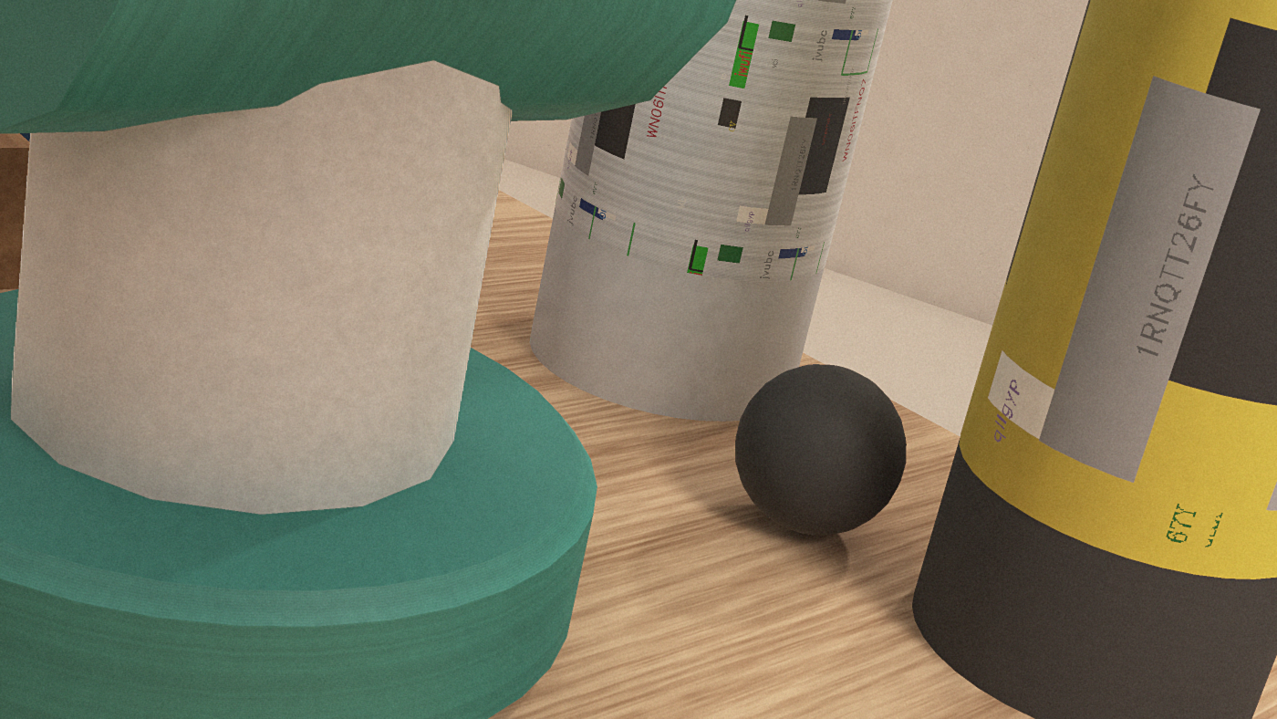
Q: Looking at the picture, what's the actual width of the ball?
(1) 2.0 cm
(2) 14.1 cm
(3) 7.4 cm
(4) 3.9 cm
A: 4
Q: For this image, determine the depth of the ball.
(1) 61.4 cm
(2) 38.5 cm
(3) 156.9 cm
(4) 98.2 cm
A: 2
